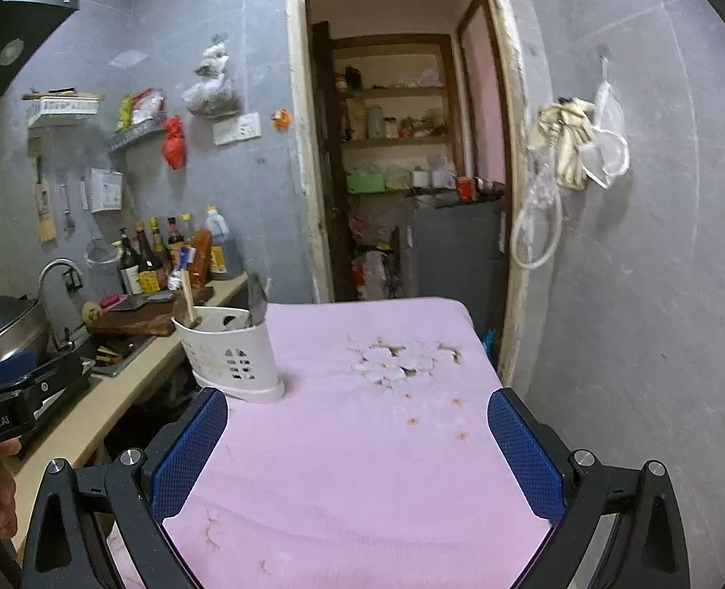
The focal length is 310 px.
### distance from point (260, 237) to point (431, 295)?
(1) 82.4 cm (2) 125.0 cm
(1)

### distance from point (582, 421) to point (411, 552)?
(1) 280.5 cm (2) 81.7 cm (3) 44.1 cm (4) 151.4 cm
(2)

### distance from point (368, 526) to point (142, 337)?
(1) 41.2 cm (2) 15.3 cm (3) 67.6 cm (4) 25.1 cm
(3)

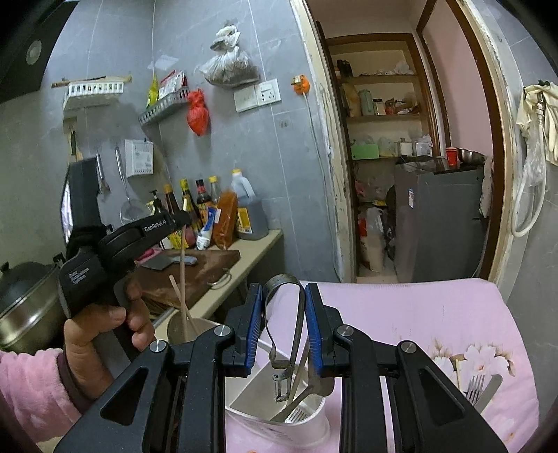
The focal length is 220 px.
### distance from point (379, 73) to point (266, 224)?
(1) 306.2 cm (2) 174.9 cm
(2)

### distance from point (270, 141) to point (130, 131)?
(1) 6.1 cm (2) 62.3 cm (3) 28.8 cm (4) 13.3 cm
(2)

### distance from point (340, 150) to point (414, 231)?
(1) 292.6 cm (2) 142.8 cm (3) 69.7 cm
(3)

